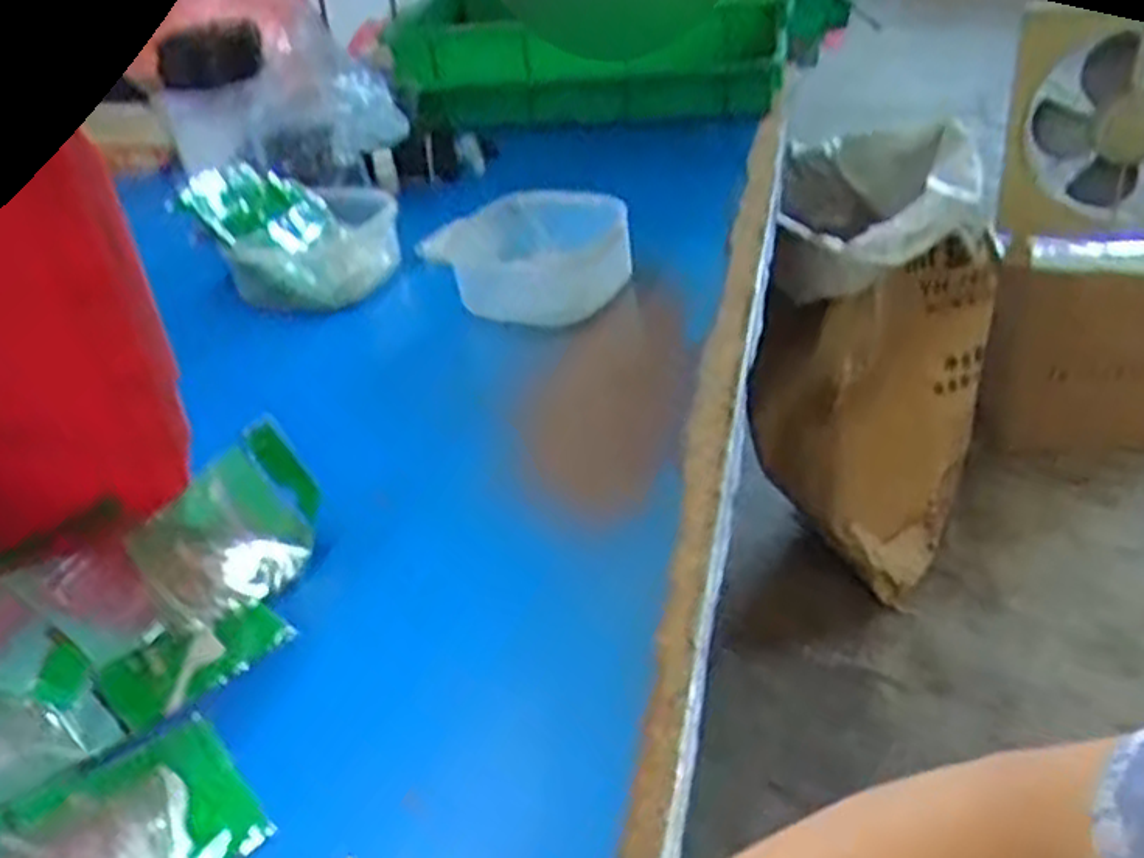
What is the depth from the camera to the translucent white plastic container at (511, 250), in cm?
111.0
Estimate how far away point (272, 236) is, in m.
1.088
